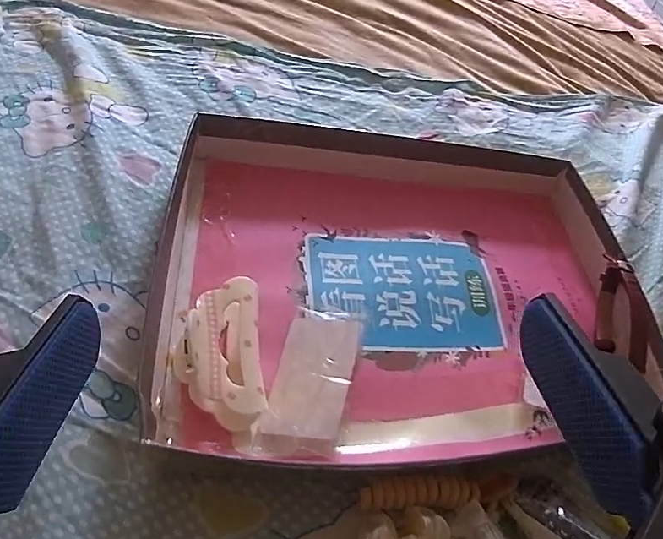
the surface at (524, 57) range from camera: 594 mm.
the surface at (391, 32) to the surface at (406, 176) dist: 263 mm.
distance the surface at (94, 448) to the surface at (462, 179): 315 mm.
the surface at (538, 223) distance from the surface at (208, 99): 285 mm.
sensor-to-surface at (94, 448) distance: 219 mm.
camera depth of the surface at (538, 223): 391 mm.
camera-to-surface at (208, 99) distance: 399 mm.
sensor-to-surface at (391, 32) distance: 552 mm.
